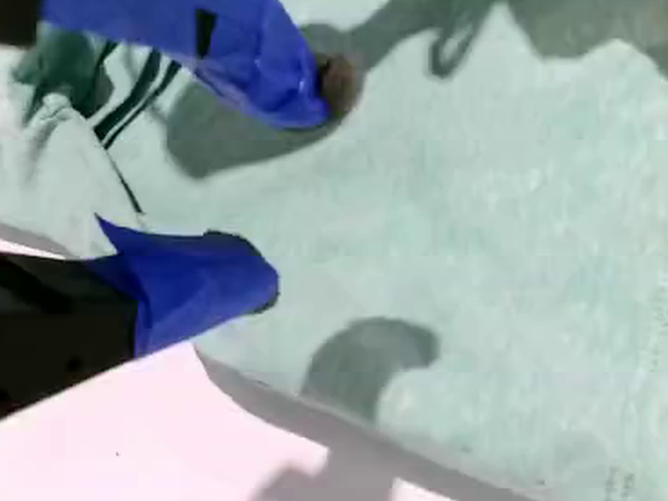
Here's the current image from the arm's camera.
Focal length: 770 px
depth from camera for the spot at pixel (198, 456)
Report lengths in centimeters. 15 centimeters.
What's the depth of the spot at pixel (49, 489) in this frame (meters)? 0.16 meters.
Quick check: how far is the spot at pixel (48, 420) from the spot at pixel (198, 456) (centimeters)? 4 centimeters.
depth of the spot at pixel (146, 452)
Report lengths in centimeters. 16 centimeters.
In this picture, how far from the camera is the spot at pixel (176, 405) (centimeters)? 16 centimeters.
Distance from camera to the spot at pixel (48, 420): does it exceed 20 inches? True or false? False.
